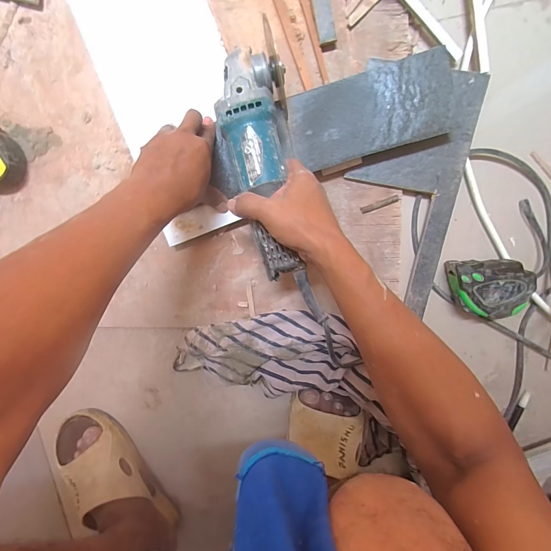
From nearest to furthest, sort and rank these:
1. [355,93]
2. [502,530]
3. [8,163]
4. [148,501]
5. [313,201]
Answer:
1. [502,530]
2. [313,201]
3. [355,93]
4. [8,163]
5. [148,501]

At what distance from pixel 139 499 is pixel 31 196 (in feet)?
1.56

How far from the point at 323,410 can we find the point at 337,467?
0.07 meters

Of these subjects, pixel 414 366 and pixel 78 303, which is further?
pixel 414 366

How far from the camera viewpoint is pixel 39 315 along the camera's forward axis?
0.18 meters

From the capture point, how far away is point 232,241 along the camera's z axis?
1.495 ft

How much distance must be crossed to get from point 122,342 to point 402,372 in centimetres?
41.4

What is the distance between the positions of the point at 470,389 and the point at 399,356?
0.06 metres

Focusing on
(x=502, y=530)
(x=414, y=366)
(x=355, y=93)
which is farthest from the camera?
(x=355, y=93)

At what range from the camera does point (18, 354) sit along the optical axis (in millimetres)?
172

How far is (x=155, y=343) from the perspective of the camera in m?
0.49

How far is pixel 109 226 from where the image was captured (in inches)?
9.81

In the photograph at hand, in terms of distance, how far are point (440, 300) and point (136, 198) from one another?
0.41 metres

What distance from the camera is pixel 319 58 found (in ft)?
1.32

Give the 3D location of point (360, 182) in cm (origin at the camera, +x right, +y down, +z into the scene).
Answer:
(11.7, -12.8, 43.0)

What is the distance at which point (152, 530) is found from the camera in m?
0.45

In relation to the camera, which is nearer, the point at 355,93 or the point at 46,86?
the point at 355,93

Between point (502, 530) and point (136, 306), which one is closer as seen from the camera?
point (502, 530)

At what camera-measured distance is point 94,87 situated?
429mm

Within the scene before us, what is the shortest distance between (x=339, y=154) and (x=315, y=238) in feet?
0.52

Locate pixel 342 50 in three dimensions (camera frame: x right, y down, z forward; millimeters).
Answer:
(86, -289, 406)

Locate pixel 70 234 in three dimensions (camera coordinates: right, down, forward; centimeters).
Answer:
(-15.0, -3.0, 23.0)

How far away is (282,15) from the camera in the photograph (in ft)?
1.31
